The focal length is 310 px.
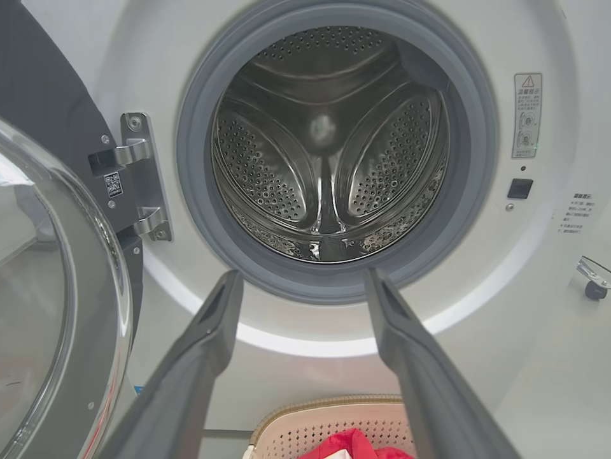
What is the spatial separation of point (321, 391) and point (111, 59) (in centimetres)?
40.0

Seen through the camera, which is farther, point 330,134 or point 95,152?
point 330,134

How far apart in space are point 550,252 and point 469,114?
0.569 feet

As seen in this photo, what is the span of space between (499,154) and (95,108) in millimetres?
353

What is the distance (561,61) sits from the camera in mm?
248

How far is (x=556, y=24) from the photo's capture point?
0.233 metres

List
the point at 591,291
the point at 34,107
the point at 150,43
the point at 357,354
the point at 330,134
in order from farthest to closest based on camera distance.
the point at 591,291
the point at 330,134
the point at 357,354
the point at 150,43
the point at 34,107

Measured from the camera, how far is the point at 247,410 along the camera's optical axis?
0.384 meters

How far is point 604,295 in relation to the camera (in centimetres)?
84.1

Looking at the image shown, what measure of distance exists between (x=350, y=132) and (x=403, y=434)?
1.594 ft

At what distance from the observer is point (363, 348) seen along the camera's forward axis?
0.372 metres

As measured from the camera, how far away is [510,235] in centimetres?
33.5

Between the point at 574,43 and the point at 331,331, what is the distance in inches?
13.90

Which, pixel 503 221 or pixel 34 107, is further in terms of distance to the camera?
pixel 503 221

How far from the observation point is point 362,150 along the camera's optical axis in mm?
604

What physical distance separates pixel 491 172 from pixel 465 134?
4.5 cm

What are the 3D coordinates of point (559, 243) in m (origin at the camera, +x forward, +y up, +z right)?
(0.321, -0.015, 0.261)

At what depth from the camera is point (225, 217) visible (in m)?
0.351

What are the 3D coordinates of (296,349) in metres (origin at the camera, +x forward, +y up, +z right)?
(0.357, -0.136, -0.010)

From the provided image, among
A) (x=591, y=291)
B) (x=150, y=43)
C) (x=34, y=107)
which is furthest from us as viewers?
(x=591, y=291)

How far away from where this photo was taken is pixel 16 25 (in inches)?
6.28

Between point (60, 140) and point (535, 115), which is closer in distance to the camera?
point (60, 140)

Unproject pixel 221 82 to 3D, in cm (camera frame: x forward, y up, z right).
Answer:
(26.3, 12.7, -7.3)
